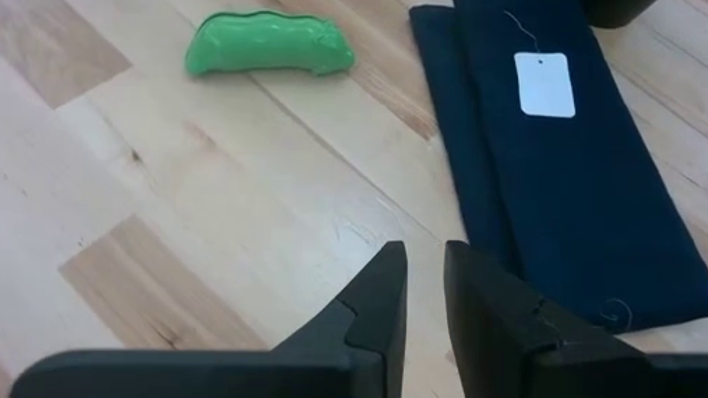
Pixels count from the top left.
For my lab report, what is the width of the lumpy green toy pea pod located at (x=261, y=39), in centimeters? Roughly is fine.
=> Maybe 3cm.
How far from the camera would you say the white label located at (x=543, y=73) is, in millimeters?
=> 298mm, roughly.
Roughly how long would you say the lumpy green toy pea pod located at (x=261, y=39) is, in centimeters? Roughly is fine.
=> Probably 8cm.
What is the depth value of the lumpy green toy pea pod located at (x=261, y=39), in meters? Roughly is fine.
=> Roughly 0.25m from the viewpoint.
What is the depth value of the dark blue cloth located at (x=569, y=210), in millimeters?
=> The camera is 251mm from the dark blue cloth located at (x=569, y=210).
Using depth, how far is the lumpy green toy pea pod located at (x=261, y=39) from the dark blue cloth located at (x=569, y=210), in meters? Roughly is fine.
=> About 0.19m, straight-line.
